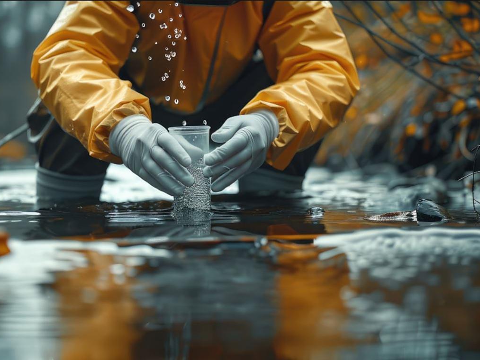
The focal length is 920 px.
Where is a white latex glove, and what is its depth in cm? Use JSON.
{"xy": [151, 154], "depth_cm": 149.6}
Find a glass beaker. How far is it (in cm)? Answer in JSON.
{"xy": [196, 169], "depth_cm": 151.9}
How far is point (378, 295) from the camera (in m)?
1.162
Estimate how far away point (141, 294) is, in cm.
114.0
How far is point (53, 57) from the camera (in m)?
1.694
